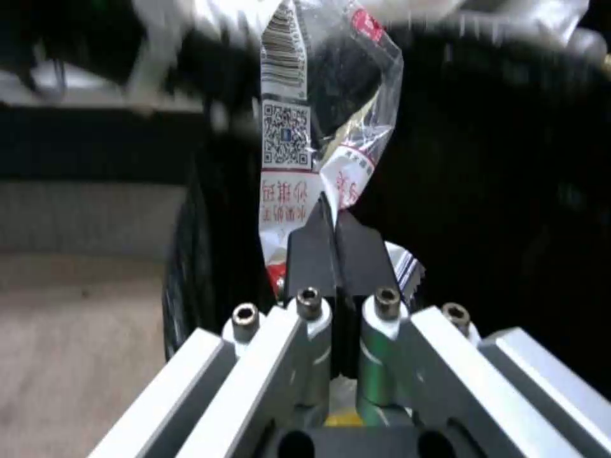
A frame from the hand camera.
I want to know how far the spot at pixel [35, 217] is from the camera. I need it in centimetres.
70.6 centimetres from the camera.
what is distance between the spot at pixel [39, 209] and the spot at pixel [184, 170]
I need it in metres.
Around 0.347 metres, point to point.
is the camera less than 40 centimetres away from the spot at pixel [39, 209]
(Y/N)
N
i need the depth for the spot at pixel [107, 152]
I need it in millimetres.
The spot at pixel [107, 152] sits about 636 millimetres away.
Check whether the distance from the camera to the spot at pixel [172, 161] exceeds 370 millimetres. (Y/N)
Y
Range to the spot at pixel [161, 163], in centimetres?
66.7 centimetres or so.
